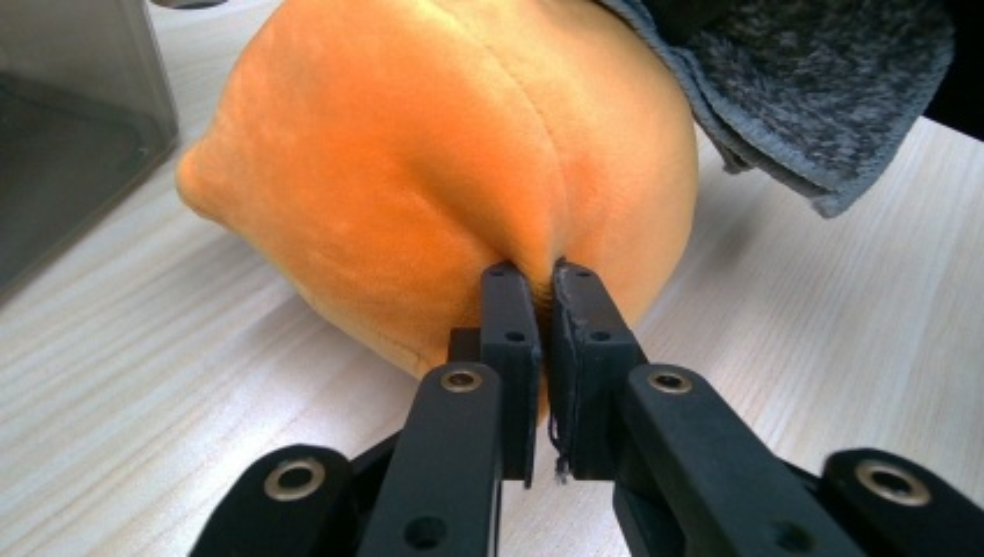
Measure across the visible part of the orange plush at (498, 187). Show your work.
Physical size ~ 14.9 cm
Edge pixels: (179, 187), (695, 187)
Apparent size = 695 - 179 = 516 px
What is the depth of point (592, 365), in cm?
7.6
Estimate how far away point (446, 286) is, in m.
0.102
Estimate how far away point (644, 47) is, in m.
0.137
